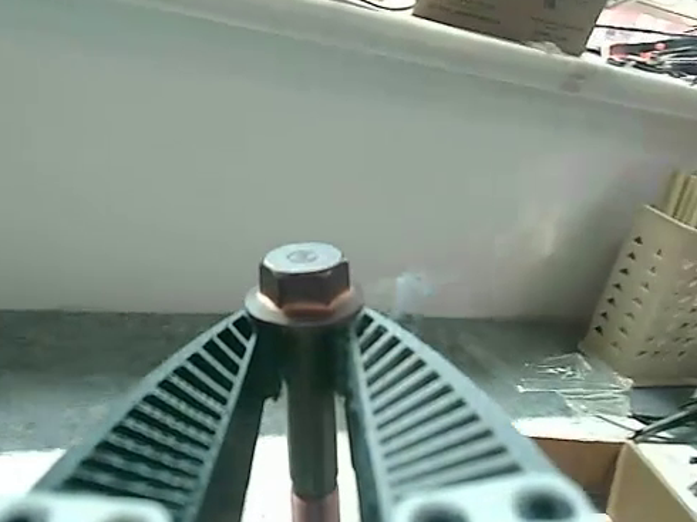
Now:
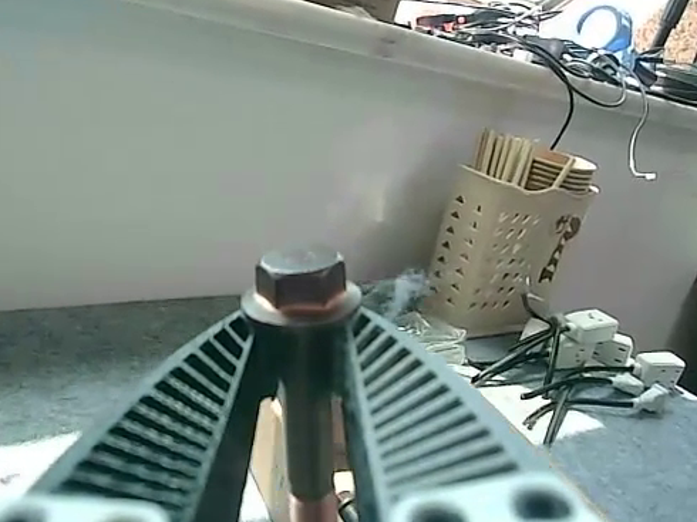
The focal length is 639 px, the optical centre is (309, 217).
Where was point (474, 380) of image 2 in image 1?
[637, 434]
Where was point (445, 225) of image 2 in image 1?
[619, 265]
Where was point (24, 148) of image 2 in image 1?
[227, 169]
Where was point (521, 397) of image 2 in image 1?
[690, 460]
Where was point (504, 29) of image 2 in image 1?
out of view
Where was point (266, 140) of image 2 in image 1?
[441, 169]
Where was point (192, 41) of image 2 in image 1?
[381, 77]
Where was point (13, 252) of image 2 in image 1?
[209, 257]
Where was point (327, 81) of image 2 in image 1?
[508, 115]
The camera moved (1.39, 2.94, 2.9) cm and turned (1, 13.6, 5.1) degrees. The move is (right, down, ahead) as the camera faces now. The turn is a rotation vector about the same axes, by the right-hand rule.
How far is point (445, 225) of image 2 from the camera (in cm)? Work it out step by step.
Same point in image 1: (619, 265)
Lens distortion: small
Corrected for the turn = (619, 265) rotated by (-1, -13.6, -5.1) degrees = (452, 253)
Disparity in y = 253 - 225 = 28 px
Pixels from centre = 253 - 217 = 36 px
Depth = (focal length * move down - pixels from centre * move ahead) / disparity = (639 * 2.94 - 36 * 2.9) / 28 = (1878.66 - 104.4) / 28 = 1774.26 / 28 = 63.4 cm
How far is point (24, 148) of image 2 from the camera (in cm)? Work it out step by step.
Same point in image 1: (227, 169)
Lens distortion: small
Corrected for the turn = (227, 169) rotated by (-1, -13.6, -5.1) degrees = (61, 193)
Disparity in y = 193 - 148 = 45 px
Pixels from centre = 193 - 217 = -24 px
Depth = (focal length * move down - pixels from centre * move ahead) / disparity = (639 * 2.94 - (-24) * 2.9) / 45 = (1878.66 - (-69.6)) / 45 = 1948.26 / 45 = 43.3 cm
